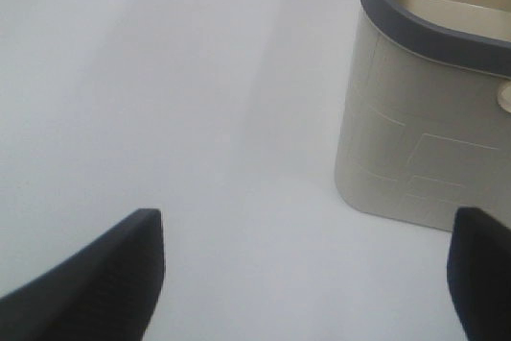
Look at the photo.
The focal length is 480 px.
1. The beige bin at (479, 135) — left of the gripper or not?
no
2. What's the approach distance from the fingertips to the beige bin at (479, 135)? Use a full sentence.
Measured along the approach axis, the fingertips are short of the beige bin at (479, 135) by 158 millimeters.
